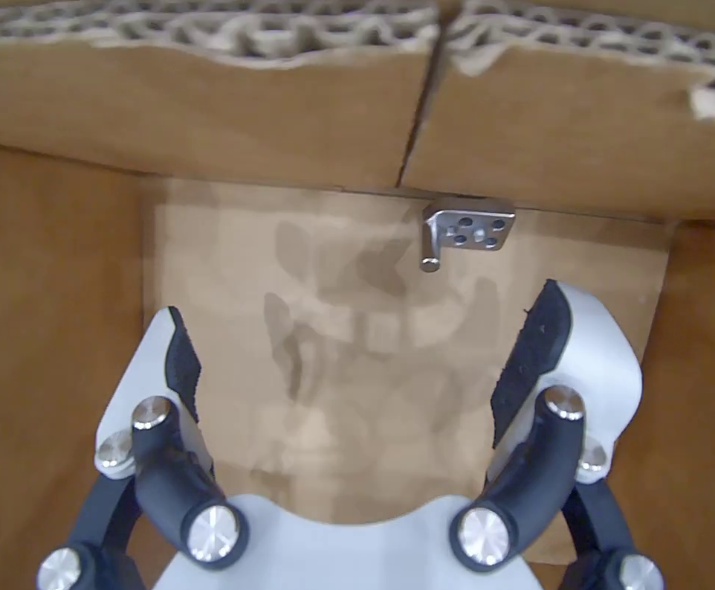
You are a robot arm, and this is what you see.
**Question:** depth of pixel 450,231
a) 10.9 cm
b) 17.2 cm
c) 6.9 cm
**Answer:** b) 17.2 cm

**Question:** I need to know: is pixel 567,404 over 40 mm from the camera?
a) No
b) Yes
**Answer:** b) Yes

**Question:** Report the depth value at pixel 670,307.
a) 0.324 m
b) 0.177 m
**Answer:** b) 0.177 m

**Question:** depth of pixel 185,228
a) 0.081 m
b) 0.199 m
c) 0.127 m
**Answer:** b) 0.199 m

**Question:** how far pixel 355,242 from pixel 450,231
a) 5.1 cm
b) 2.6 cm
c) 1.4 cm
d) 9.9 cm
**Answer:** a) 5.1 cm

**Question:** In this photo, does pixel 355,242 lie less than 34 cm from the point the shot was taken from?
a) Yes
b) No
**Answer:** a) Yes

